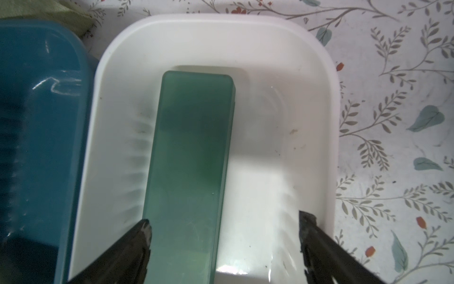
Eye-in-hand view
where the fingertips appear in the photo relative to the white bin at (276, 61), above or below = below
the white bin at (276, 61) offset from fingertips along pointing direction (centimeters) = 7.6
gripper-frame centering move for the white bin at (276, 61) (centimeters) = 4.0 to the right, then 8.3 up
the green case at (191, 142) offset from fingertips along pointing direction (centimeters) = 6.4
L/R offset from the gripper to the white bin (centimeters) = 4.0 to the right
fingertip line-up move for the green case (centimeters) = 3.1 to the left, then 2.1 up
